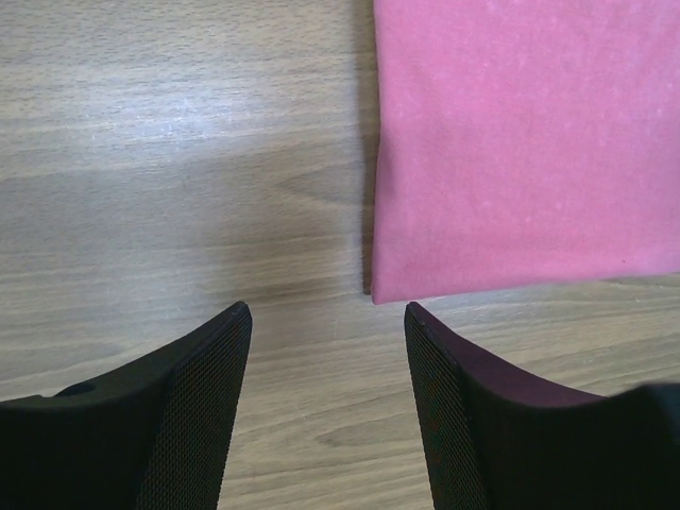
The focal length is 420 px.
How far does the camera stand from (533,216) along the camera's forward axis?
207mm

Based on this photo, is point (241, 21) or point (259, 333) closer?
point (241, 21)

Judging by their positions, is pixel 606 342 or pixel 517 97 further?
pixel 606 342

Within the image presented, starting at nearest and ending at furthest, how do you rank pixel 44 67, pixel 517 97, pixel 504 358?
pixel 44 67, pixel 517 97, pixel 504 358

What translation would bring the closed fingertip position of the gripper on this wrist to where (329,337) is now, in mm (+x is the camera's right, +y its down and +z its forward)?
(0, 20, 61)

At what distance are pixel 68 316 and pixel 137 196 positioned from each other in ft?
0.209

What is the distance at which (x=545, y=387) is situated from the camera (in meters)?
0.076

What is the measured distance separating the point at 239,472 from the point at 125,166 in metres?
0.163

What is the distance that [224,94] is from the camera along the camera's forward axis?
174 millimetres

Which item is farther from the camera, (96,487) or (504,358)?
(504,358)

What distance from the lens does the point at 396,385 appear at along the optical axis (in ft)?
0.734

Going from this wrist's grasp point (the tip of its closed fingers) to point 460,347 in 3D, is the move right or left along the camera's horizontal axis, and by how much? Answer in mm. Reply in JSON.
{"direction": "right", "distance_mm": 35}

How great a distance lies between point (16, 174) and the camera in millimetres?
168

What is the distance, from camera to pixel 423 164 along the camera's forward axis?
7.50 inches

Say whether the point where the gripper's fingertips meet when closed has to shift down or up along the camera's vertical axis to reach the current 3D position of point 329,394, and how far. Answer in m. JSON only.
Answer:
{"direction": "down", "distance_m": 0.052}

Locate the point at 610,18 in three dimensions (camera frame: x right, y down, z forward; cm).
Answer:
(12.3, -11.1, 18.8)

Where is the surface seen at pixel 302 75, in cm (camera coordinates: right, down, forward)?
(-1.7, -7.9, 17.8)

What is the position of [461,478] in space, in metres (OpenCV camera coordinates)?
(0.023, 0.042, 0.080)

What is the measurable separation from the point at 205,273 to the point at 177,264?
1.3cm

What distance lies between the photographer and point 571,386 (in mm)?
245

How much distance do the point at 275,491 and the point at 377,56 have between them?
0.737 feet

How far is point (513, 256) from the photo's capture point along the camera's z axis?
0.680 ft

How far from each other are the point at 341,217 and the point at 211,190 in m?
0.059

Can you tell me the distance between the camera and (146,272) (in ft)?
0.611

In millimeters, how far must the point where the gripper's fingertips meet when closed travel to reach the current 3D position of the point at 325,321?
59

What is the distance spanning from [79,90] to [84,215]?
50 mm

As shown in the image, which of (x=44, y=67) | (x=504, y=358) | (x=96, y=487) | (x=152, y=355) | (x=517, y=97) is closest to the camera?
(x=96, y=487)
